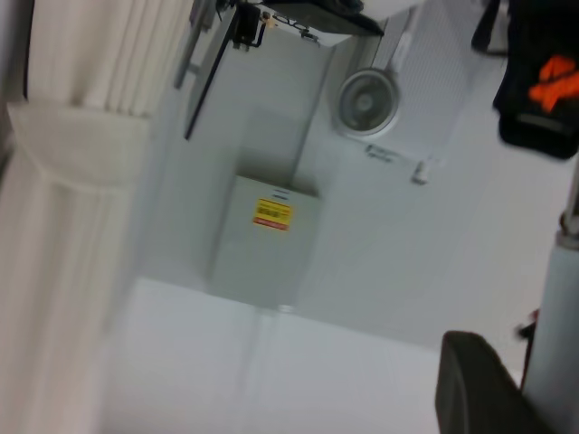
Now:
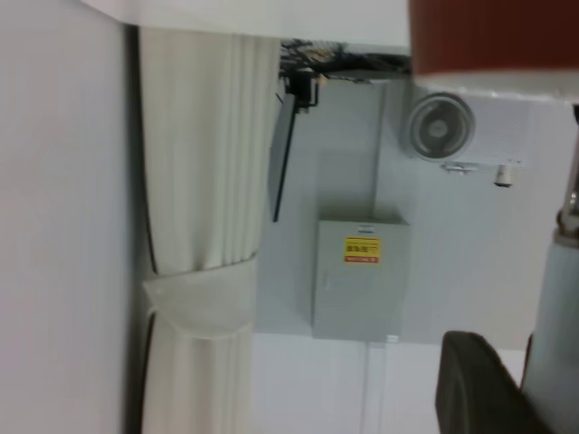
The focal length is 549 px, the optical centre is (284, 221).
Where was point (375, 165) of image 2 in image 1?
[304, 133]
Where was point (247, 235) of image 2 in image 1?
[141, 85]
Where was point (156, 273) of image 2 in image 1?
[25, 98]
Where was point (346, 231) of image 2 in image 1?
[262, 193]
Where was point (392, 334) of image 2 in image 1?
[284, 305]
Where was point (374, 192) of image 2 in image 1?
[297, 160]
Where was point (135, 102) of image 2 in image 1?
out of view
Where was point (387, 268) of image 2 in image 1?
[293, 239]
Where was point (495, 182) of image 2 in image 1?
[412, 176]
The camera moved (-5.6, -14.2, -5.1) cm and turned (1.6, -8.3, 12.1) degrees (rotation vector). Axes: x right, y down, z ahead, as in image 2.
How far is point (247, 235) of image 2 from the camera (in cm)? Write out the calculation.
In image 1: (141, 85)
Lens distortion: small
Corrected for the turn = (141, 85) rotated by (-1.6, 8.3, -12.1) degrees = (201, 128)
Shift in y = 128 - 235 = -107 px
Pixels from centre = 128 - 221 = -93 px
Depth = (focal length * move down - pixels from centre * move ahead) / shift = (549 * (-14.2) - (-93) * (-5.1)) / (-107) = (-7795.8 - 474.3) / (-107) = -8270.1 / (-107) = 77.3 cm
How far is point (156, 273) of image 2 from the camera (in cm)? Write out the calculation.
In image 1: (25, 98)
Lens distortion: small
Corrected for the turn = (25, 98) rotated by (-1.6, 8.3, -12.1) degrees = (100, 166)
Shift in y = 166 - 273 = -107 px
Pixels from centre = 166 - 221 = -55 px
Depth = (focal length * move down - pixels from centre * move ahead) / shift = (549 * (-14.2) - (-55) * (-5.1)) / (-107) = (-7795.8 - 280.5) / (-107) = -8076.3 / (-107) = 75.5 cm
